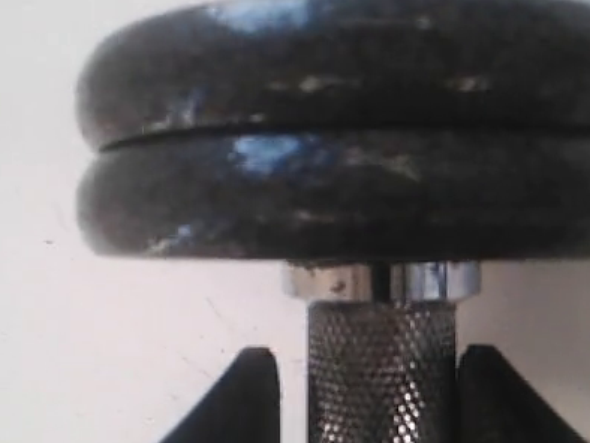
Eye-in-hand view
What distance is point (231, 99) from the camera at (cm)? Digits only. 7.4
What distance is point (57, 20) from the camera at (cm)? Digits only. 21.3
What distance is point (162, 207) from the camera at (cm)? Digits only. 7.7
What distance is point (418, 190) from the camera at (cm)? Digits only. 6.8
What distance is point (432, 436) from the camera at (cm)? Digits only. 10.3
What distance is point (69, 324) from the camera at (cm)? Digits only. 21.0
